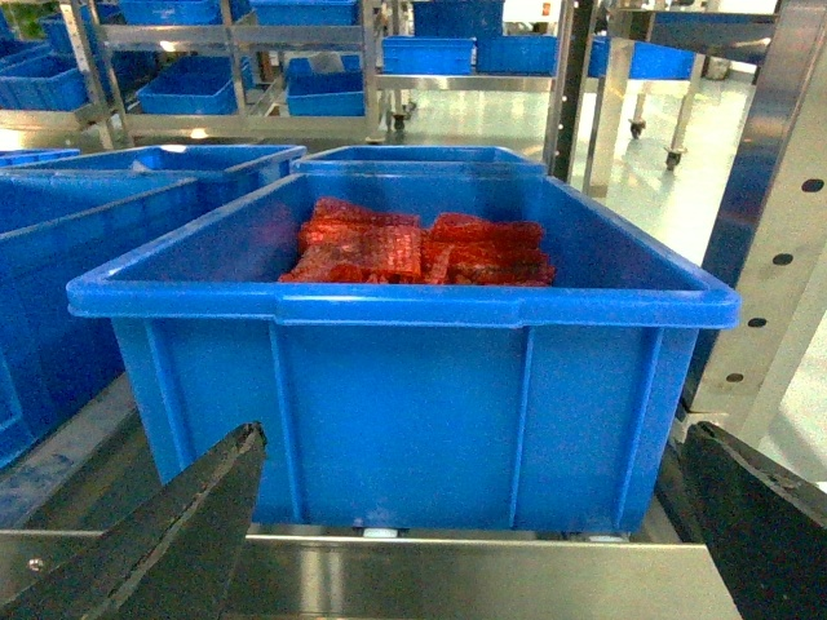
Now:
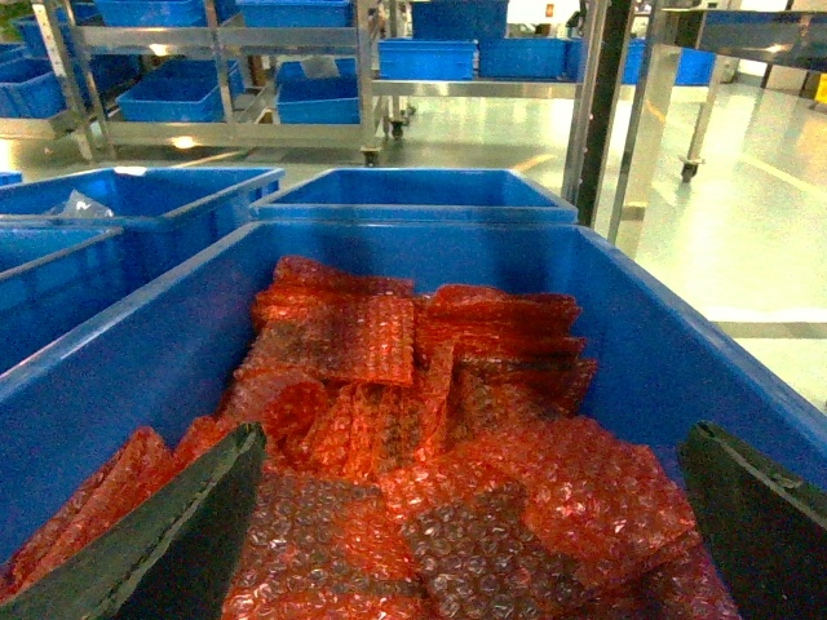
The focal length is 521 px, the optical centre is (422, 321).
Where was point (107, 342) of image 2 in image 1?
[228, 222]
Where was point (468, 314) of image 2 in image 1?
[461, 236]
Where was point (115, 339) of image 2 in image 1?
[231, 221]
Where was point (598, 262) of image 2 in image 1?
[562, 201]
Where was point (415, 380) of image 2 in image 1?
[422, 275]
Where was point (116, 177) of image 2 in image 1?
[162, 153]
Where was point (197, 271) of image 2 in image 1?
[268, 194]
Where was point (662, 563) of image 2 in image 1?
hidden
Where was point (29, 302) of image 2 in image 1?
[145, 220]
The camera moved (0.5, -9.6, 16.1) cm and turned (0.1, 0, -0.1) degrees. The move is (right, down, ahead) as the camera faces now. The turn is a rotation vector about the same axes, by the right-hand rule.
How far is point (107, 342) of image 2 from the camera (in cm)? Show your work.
Match in image 1: (228, 222)
Lens distortion: small
Without the rotation = (228, 222) rotated by (-0.1, 0, 0.1) degrees = (228, 223)
Shift in x = 228 - 107 = 121 px
Pixels from centre = 228 - 422 = -194 px
Depth = (focal length * move right - pixels from centre * move ahead) / shift = (521 * 0.5 - (-194) * 16.1) / 121 = (260.5 - (-3123.4)) / 121 = 3383.9 / 121 = 28.0 cm
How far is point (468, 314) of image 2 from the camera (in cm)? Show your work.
Match in image 1: (461, 236)
Lens distortion: small
Without the rotation = (461, 236) rotated by (-0.1, 0, 0.1) degrees = (461, 237)
Shift in y = 237 - 314 = -77 px
Pixels from centre = 237 - 321 = -84 px
Depth = (focal length * move down - pixels from centre * move ahead) / shift = (521 * (-9.6) - (-84) * 16.1) / (-77) = (-5001.6 - (-1352.4)) / (-77) = -3649.2 / (-77) = 47.4 cm
